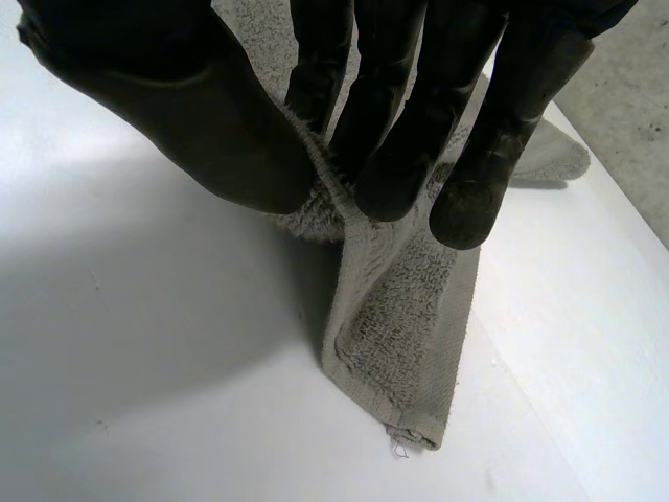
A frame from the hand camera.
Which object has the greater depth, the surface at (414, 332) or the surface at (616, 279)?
The surface at (616, 279).

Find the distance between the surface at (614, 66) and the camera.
58.2 centimeters.

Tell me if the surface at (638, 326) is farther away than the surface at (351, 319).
Yes.

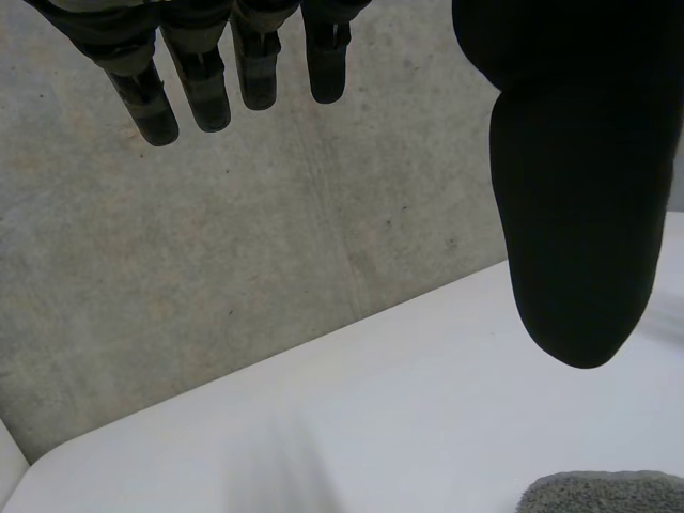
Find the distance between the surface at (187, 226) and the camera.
64.9 centimeters.

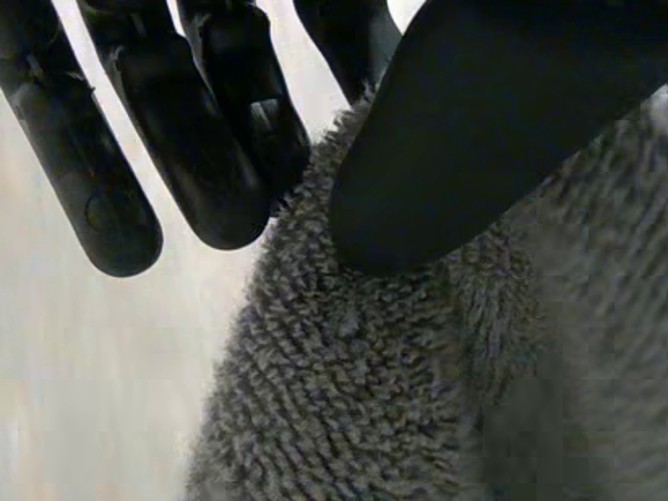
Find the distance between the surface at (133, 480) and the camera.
53.1 centimeters.

